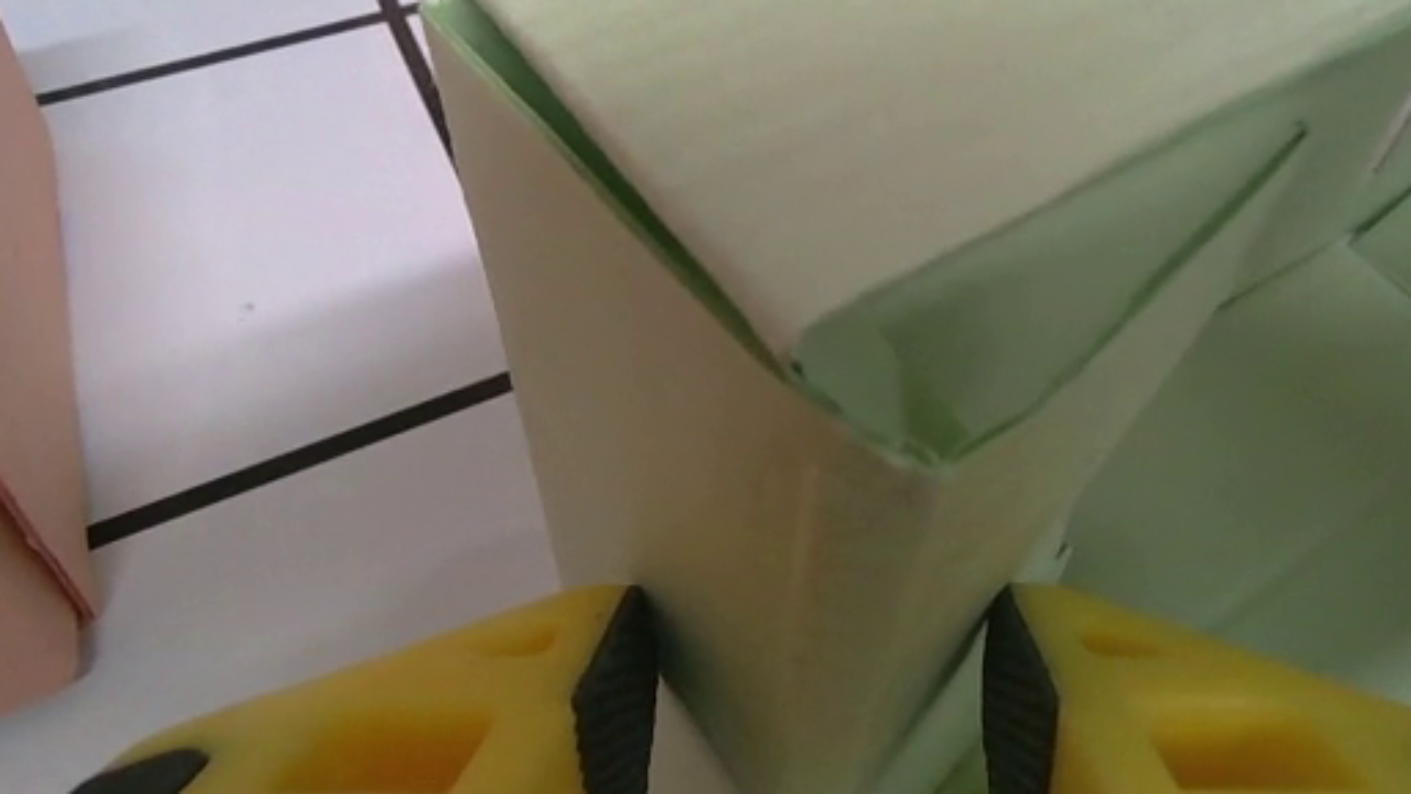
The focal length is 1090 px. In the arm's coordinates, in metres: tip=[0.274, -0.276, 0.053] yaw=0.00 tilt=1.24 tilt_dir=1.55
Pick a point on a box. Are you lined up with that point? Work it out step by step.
Box: pixel (1028, 42)
Spot straight below the gripper: (818, 635)
Error right in the picture: about 0.007 m
Error up in the picture: about 0.008 m
Picture right, in the arm's axes = (cos(yaw), sin(yaw)) = (cos(0.00), sin(0.00)) = (1.000, 0.000)
Picture up, in the arm's axes = (-sin(yaw), cos(yaw)) = (0.000, 1.000)
Move = error right * picture right + error up * picture up = 0.007 * (1.000, 0.000) + 0.008 * (0.000, 1.000) = (0.007, 0.008) m
New position = tip + move = (0.274, -0.276) + (0.007, 0.008) = (0.281, -0.268) m
Length of the move = sqrt(0.007^2 + 0.008^2) = 0.011 m
Lined up (within 0.02 m)? 0.011 < 0.02, so yes
